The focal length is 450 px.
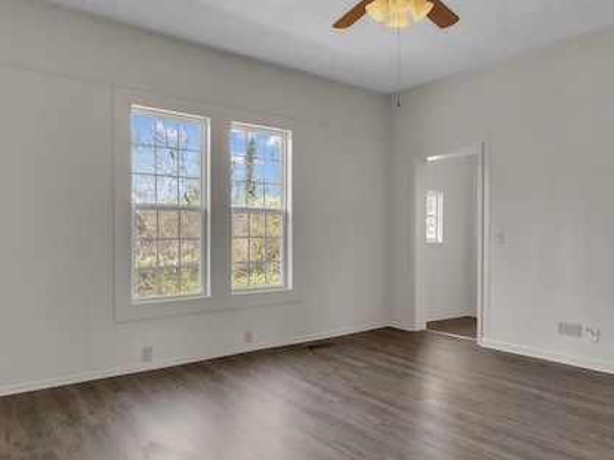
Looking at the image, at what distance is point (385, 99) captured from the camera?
638 centimetres

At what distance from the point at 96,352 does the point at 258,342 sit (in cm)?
163

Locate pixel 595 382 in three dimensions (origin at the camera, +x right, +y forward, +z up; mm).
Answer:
(2557, 3740, -1349)

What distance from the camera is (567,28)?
411cm

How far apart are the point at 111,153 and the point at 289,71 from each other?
2.25 meters

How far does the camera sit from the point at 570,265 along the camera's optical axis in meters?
4.30

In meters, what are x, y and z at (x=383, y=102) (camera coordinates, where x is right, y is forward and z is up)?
(1.10, 6.36, 1.78)

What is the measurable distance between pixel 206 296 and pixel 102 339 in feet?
3.33

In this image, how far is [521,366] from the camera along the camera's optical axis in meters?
4.28

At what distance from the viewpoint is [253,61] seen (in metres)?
5.20

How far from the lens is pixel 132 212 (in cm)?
446

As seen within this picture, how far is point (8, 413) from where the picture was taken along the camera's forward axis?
348cm

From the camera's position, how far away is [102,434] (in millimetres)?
3058

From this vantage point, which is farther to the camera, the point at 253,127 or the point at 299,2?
the point at 253,127

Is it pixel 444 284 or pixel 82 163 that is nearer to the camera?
pixel 82 163

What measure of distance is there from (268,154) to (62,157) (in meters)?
2.10

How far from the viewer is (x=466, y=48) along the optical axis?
15.2 ft

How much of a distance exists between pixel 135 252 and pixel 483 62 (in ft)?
13.8

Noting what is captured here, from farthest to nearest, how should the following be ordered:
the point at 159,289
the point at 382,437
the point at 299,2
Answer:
the point at 159,289
the point at 299,2
the point at 382,437

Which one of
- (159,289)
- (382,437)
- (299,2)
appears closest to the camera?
(382,437)

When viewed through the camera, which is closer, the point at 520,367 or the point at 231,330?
the point at 520,367

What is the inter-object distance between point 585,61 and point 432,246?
3.37 m

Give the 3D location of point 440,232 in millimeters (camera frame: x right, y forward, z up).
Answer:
(2121, 7009, -48)
